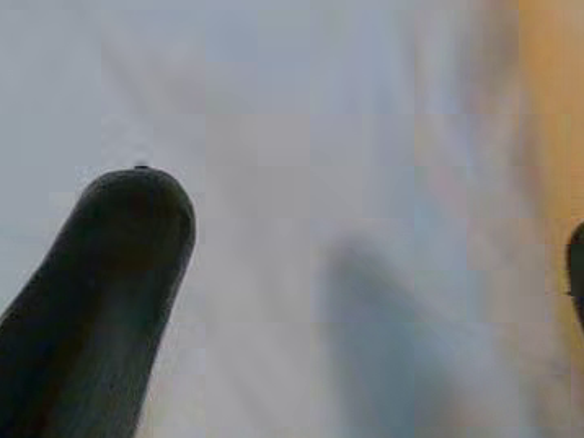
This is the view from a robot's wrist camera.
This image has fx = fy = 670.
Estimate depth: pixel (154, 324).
3.5 inches
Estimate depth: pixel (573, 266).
4.0 inches
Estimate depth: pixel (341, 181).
6.5 inches
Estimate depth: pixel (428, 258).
6.0 inches
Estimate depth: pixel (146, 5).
8.5 inches
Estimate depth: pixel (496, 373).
5.5 inches
